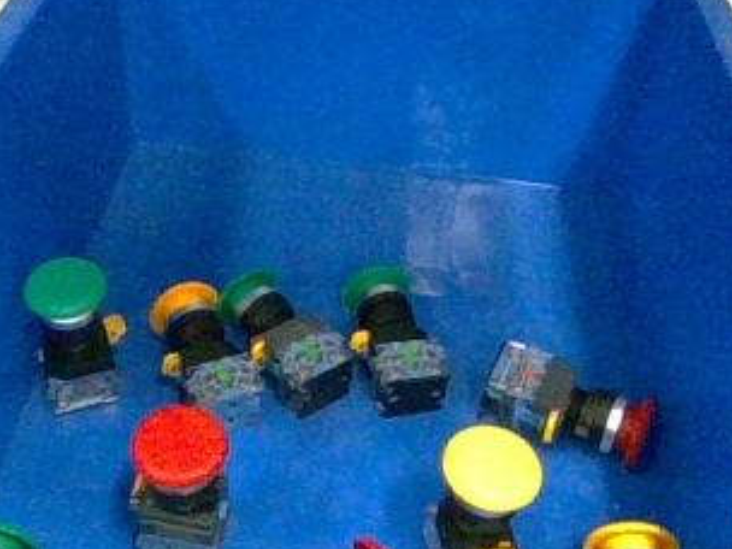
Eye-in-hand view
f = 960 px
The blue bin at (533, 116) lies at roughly 62.4 cm from the camera.
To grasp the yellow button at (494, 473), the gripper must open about 4.1 cm.
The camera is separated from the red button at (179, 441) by 40.1 cm.
